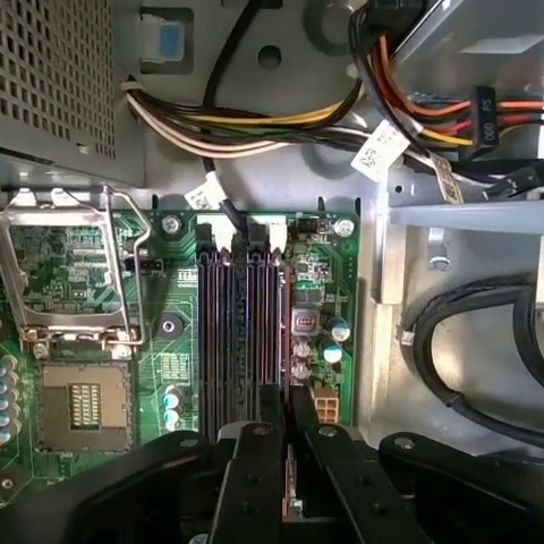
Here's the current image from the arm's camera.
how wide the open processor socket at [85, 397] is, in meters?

0.037 m wide.

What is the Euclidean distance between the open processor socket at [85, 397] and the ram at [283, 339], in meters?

They're about 0.091 m apart.

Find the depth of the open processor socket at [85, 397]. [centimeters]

Approximately 19.7 cm.

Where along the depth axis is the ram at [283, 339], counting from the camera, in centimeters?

It's about 18.8 cm away.

